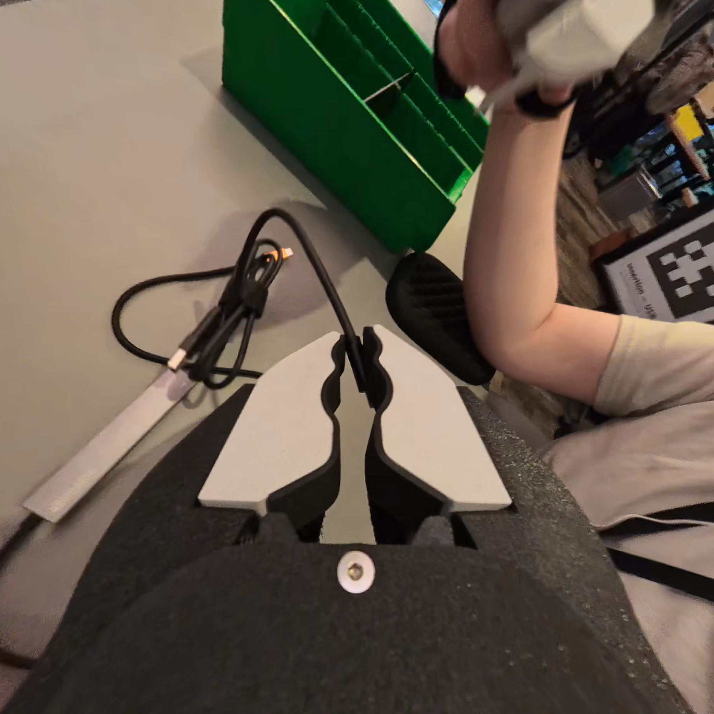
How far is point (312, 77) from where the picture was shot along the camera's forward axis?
27.9cm

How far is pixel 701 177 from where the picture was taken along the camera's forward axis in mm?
3226

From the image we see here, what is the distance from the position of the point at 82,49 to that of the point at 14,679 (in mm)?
440

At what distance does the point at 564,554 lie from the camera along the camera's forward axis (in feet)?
0.183

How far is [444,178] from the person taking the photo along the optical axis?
469 millimetres

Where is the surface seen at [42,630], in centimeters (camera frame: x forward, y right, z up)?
(16.5, -16.3, -14.2)

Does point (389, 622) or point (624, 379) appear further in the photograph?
point (624, 379)

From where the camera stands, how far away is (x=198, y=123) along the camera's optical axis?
30.2cm

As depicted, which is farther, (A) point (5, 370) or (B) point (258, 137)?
(B) point (258, 137)

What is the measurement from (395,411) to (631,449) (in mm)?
357

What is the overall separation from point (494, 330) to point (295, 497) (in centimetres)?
34.2

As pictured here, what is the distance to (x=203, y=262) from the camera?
26.6 centimetres

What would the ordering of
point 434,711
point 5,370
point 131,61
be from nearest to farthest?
point 434,711
point 5,370
point 131,61

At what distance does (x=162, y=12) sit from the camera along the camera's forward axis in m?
0.319

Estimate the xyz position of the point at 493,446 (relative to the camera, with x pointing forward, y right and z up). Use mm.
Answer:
(76, 33, -22)

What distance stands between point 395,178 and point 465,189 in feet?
0.978

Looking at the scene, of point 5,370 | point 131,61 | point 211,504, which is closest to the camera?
point 211,504

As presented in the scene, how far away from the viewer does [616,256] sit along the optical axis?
69.5 centimetres

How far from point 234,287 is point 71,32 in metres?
0.272

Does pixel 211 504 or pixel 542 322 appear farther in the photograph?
pixel 542 322

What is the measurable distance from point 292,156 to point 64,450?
346mm

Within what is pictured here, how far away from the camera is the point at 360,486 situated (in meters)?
0.279

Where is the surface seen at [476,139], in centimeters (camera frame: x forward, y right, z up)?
(42.7, 16.6, 30.3)
